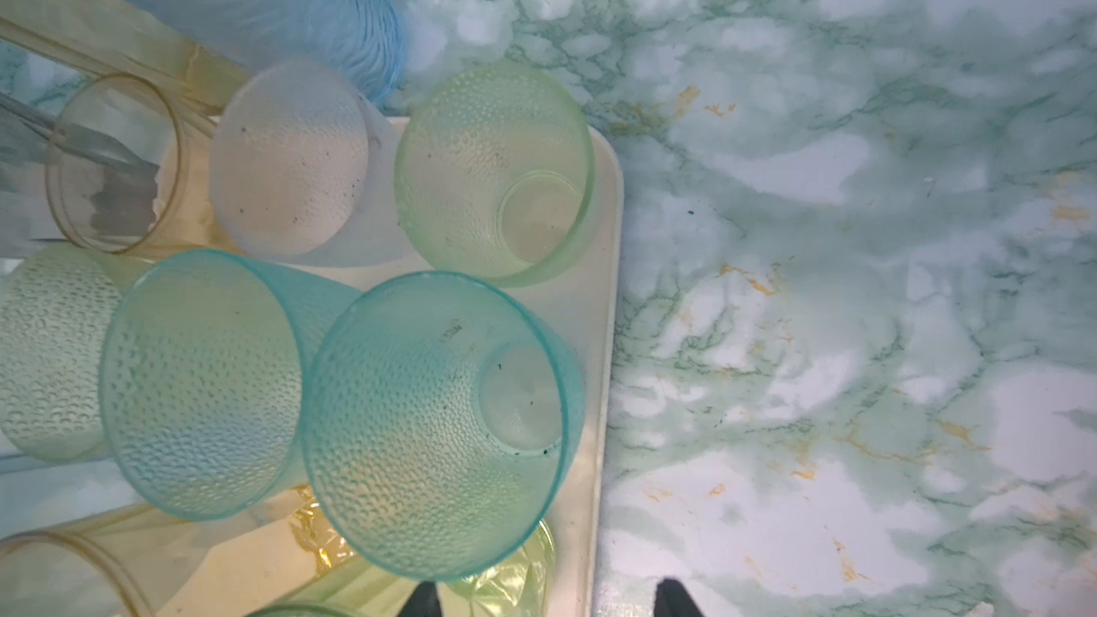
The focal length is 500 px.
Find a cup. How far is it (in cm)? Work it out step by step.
Location: (442, 415)
Edges: (360, 553), (509, 297)
Apparent span = √((509 − 360)² + (553 − 297)²) = 296 px
Actual span ≈ 7.9 cm
Distance from the camera = focal length × actual span / apparent span = 500 × 7.9 / 296 = 13.3 cm
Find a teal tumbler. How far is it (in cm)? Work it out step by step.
Location: (221, 321)
Edges: (174, 514), (248, 258)
Apparent span = √((248 − 174)² + (514 − 258)²) = 266 px
Actual span ≈ 7.9 cm
Distance from the camera = focal length × actual span / apparent span = 500 × 7.9 / 266 = 14.8 cm
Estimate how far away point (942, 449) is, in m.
0.21
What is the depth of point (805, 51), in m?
0.23
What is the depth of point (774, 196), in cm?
23.3
